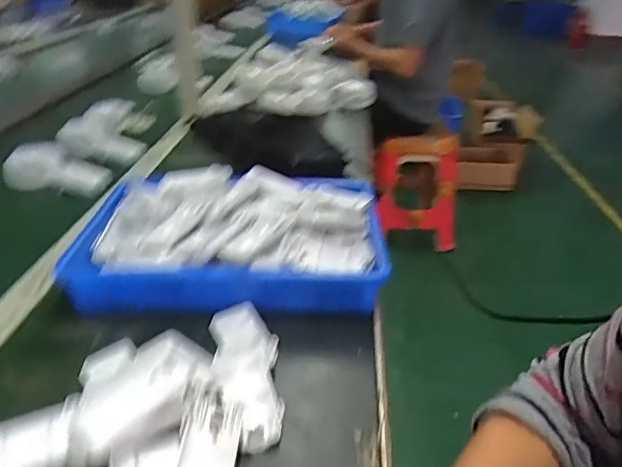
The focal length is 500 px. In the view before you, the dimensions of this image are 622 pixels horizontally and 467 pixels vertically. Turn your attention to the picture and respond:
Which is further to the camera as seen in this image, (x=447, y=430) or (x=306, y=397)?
(x=447, y=430)

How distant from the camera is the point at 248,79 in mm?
1312

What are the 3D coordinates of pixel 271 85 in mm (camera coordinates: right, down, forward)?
(-106, -394, 1318)

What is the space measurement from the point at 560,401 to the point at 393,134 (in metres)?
1.744

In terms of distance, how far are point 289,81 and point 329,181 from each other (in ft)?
2.345

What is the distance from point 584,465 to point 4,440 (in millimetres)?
448

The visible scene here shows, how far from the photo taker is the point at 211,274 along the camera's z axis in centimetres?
54.6

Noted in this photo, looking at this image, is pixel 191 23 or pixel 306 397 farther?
pixel 191 23

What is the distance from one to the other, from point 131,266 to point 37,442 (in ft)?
0.682

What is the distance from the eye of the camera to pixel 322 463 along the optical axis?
41.8 centimetres

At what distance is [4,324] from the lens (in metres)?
0.543

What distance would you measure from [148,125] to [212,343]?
886 mm

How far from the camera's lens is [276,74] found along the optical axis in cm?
133.4

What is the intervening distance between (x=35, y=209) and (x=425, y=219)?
1604 millimetres

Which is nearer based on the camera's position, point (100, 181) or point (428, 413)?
point (100, 181)

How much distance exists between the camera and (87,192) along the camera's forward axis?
0.870m

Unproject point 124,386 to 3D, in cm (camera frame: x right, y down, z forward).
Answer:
(-16.1, 13.2, 42.7)

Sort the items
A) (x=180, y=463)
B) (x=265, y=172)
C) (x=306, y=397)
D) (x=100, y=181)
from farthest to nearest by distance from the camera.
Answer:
(x=100, y=181)
(x=265, y=172)
(x=306, y=397)
(x=180, y=463)

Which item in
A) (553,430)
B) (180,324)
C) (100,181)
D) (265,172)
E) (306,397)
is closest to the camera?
(553,430)

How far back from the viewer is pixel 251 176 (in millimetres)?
723

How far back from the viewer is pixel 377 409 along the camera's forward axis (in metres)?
0.470

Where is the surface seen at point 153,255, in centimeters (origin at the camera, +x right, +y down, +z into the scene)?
(-18.6, 2.6, 58.6)

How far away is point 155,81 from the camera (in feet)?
5.118
